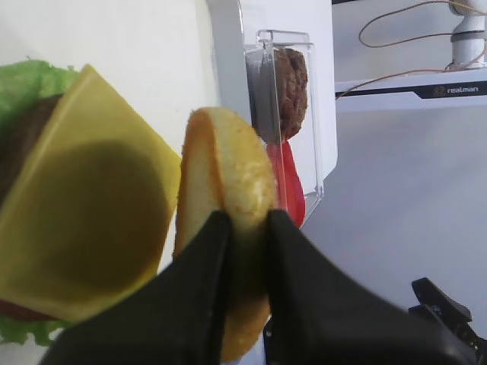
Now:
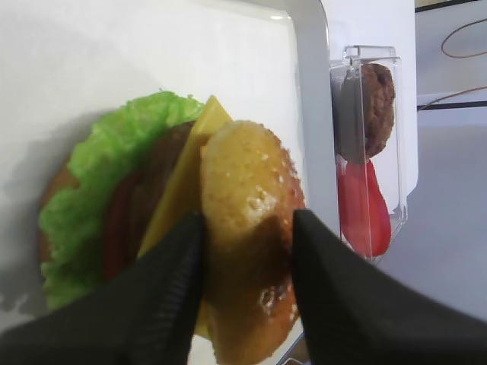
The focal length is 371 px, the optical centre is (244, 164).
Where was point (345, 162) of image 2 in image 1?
[265, 144]
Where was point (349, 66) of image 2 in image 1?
[263, 50]
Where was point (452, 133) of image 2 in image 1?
[369, 119]
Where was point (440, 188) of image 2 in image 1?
[360, 170]
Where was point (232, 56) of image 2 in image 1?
[133, 30]
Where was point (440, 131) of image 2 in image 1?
[360, 117]
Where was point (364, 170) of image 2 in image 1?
[280, 151]
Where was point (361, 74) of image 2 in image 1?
[274, 58]
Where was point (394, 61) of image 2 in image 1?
[308, 47]
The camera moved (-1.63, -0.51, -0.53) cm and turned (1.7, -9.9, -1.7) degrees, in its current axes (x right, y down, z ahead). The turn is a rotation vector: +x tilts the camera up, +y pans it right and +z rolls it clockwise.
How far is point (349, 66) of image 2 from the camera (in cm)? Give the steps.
In image 1: (263, 50)
Lens distortion: small
With the camera's turn undone = (263, 50) rotated by (-1.7, 9.9, 1.7) degrees = (331, 61)
Parallax in x = 331 − 349 = -18 px
Pixels from centre = 331 − 244 = 87 px
Depth = (focal length × move right − pixels from centre × move ahead) ÷ parallax = (371 × (-1.63) − 87 × (-0.53)) ÷ (-18) = (-604.73 − (-46.11)) ÷ (-18) = -558.62 ÷ (-18) = 31.0 cm
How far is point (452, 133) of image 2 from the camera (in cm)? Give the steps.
In image 1: (369, 119)
Lens distortion: small
With the camera's turn undone = (369, 119) rotated by (-1.7, 9.9, 1.7) degrees = (446, 132)
Parallax in x = 446 − 452 = -6 px, too small to triangulate
Estimated depth ≈ 147.6 cm
